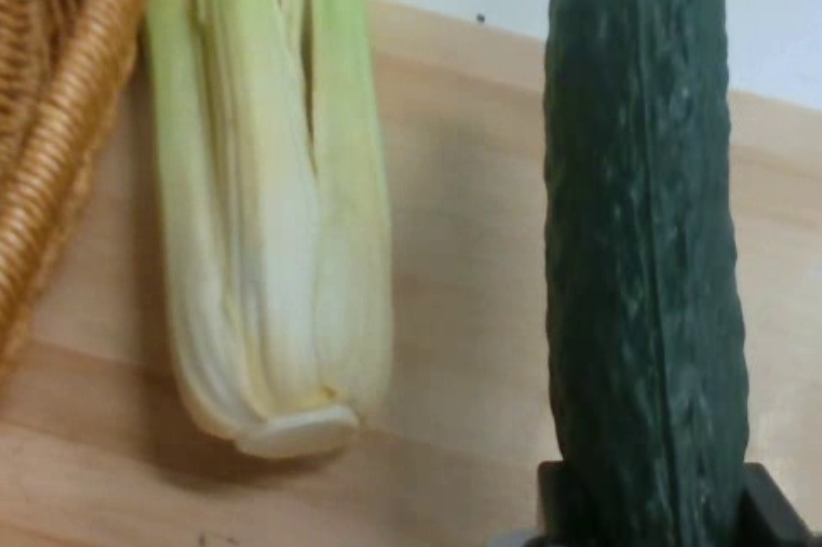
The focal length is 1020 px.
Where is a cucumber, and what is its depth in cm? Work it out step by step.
Position in the image: (648, 376)
Endpoints: (548, 303), (738, 294)
Size in pixels = sqrt((738 - 548)^2 + (303 - 294)^2) = 190 px
Real size ≈ 3.0 cm
Depth = focal length * real size / size in pixels = 1020 * 3.0 / 190 = 16.1 cm
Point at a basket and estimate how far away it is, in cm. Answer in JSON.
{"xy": [41, 4], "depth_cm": 31.0}
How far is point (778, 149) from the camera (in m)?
0.321
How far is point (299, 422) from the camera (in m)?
0.244
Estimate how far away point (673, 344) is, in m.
0.154
